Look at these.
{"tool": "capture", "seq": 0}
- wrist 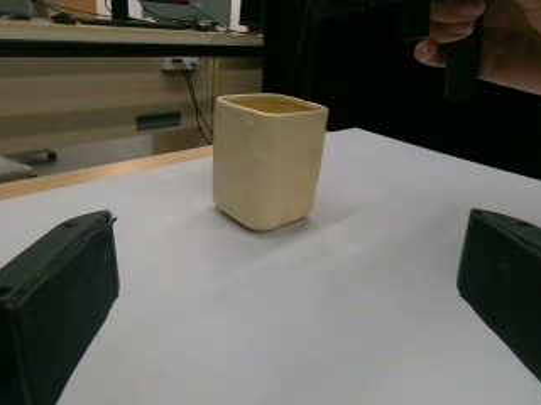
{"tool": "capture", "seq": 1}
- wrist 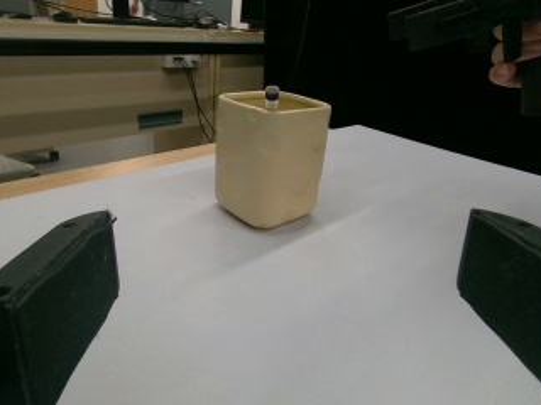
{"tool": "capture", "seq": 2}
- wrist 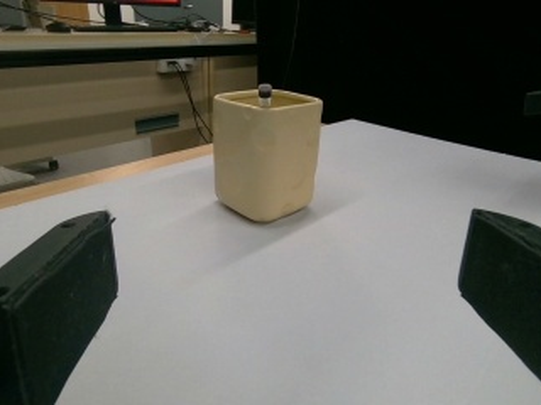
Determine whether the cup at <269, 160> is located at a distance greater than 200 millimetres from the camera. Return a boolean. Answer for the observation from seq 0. true
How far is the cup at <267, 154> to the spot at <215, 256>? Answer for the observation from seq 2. Around 95 millimetres.
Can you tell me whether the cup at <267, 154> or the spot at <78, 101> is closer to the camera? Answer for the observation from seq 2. Closer: the cup at <267, 154>
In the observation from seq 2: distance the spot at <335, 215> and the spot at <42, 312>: approx 328 millimetres
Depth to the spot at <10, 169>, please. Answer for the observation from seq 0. Close to 1558 millimetres.
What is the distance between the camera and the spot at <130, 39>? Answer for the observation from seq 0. Somewhere near 1171 millimetres.
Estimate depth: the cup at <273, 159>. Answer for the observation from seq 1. The cup at <273, 159> sits about 297 millimetres away.
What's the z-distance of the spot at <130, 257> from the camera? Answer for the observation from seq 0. Looks like 280 millimetres.
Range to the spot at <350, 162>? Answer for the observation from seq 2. It's roughly 516 millimetres from the lens.
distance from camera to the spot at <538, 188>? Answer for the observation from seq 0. Maybe 511 millimetres.
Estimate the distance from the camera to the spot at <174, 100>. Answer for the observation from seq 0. The camera is 1570 millimetres from the spot at <174, 100>.
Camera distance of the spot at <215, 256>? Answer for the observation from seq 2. Around 297 millimetres.
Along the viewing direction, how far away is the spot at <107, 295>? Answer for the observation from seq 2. Approximately 85 millimetres.
